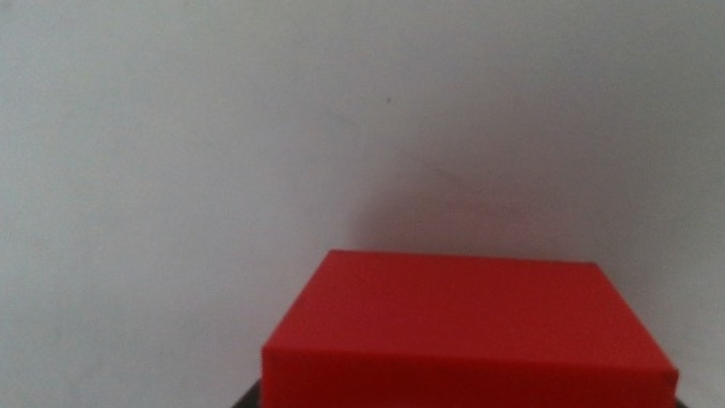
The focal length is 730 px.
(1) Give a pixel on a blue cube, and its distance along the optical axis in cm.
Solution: No blue cube in view.
(2) If I'm looking through this camera, how far away is point x=21, y=141, in cm? Leave out the unit.
Solution: 15.1
(3) Point to the red cube, then give the depth in cm.
Solution: x=463, y=387, 8.8 centimetres
